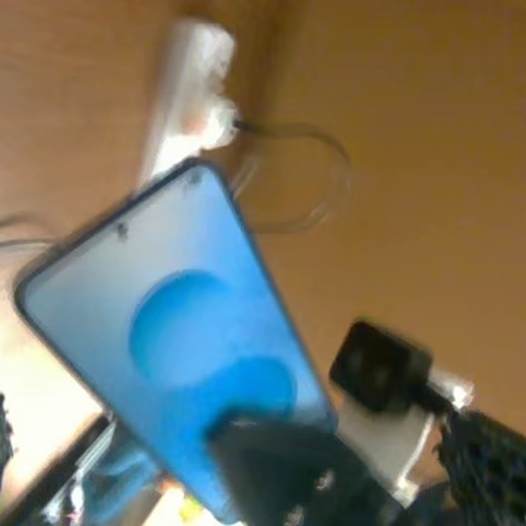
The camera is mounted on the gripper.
Query: Is the gap between the fingertips and the close phone at (148, 301) smaller than 16 cm? Return a boolean.
Result: true
